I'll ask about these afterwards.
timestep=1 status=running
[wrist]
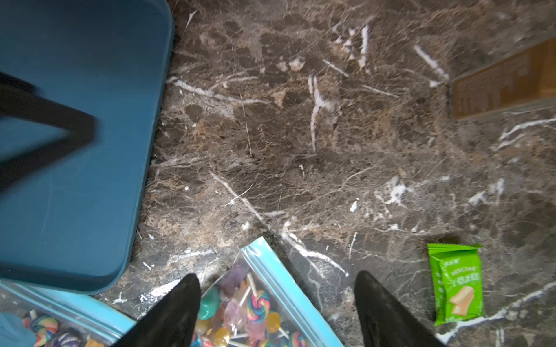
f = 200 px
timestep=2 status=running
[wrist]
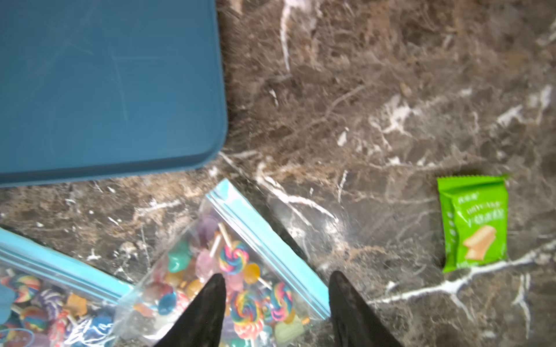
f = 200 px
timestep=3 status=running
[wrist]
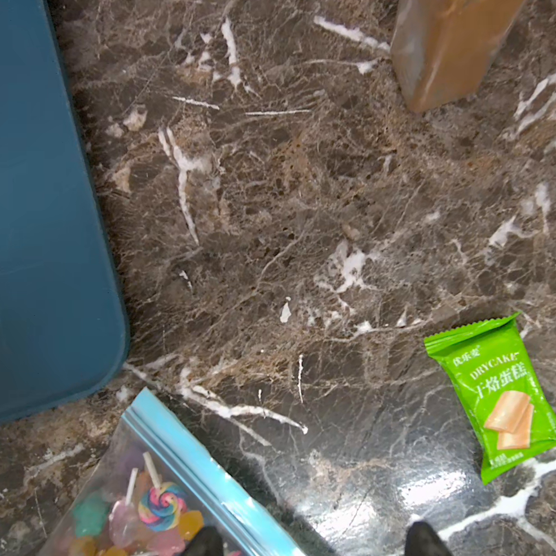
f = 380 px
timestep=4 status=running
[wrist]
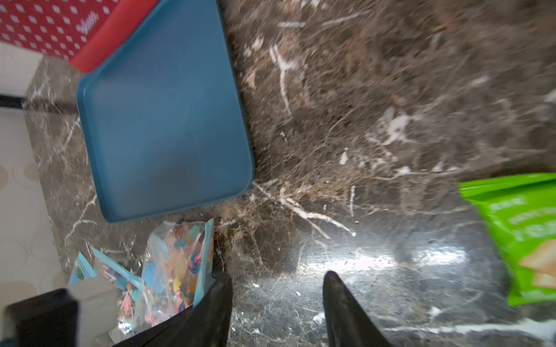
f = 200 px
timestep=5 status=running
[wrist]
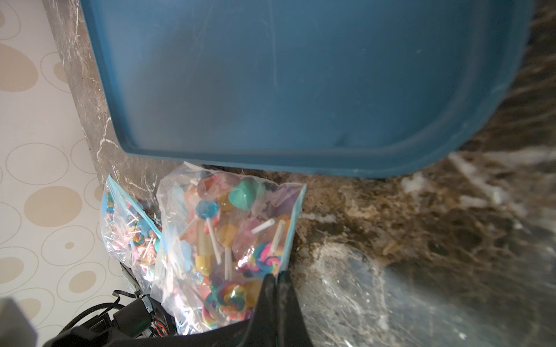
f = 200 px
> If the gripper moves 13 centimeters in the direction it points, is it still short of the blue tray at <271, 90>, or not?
no
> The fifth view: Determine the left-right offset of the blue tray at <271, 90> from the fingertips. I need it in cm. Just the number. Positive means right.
-0.4
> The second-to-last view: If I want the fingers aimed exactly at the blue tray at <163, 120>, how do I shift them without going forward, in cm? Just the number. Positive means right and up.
[-17.0, 2.4]
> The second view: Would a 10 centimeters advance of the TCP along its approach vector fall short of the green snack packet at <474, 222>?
no
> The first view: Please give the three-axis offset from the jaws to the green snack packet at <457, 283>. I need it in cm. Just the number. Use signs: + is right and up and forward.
[17.8, -8.9, 6.5]
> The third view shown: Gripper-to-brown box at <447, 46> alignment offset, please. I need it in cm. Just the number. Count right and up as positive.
[5.8, 11.7]
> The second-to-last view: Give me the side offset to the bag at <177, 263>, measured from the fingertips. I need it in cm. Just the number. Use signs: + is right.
-14.9
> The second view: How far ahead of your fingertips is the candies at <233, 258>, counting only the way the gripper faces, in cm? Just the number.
5.7
